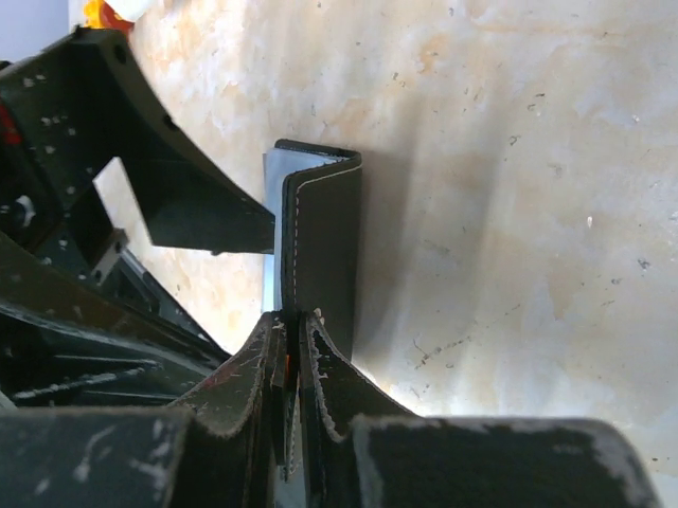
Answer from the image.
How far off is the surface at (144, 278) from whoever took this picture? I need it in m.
Roughly 0.434 m from the viewpoint.
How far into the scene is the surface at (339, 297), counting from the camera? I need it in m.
The depth is 0.196 m.
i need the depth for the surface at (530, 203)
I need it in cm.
Its depth is about 15.8 cm.
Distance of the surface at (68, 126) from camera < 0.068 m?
No.
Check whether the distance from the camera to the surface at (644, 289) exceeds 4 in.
Yes.
